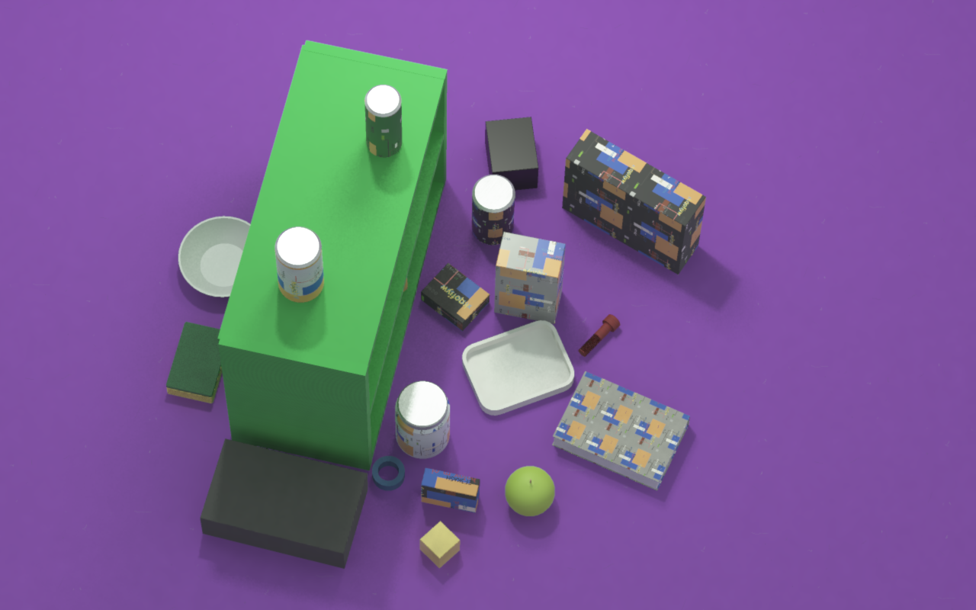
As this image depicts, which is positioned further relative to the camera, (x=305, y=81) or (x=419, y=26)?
(x=419, y=26)

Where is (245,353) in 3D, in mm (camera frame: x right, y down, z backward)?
(-348, 69, -4901)

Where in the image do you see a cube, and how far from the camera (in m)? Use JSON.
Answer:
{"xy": [439, 544], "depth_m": 5.103}

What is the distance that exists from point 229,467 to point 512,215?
1.968ft

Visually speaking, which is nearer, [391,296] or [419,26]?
[391,296]

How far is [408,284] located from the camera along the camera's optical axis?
5313 mm

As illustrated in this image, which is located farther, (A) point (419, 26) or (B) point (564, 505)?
(A) point (419, 26)

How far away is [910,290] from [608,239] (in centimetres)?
47.9

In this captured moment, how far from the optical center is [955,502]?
5.189 m

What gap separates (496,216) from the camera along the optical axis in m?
5.269

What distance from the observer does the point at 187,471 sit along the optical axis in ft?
17.038

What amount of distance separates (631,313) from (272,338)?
0.677 meters

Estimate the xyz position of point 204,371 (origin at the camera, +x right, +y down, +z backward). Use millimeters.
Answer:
(-433, 102, -5230)

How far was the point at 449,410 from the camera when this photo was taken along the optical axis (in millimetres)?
5130

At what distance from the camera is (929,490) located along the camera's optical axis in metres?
5.197

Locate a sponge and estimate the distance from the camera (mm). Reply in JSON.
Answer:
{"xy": [196, 364], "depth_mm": 5236}

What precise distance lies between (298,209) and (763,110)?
0.882 m

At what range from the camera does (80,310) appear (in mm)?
5305

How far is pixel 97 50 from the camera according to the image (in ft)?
18.046
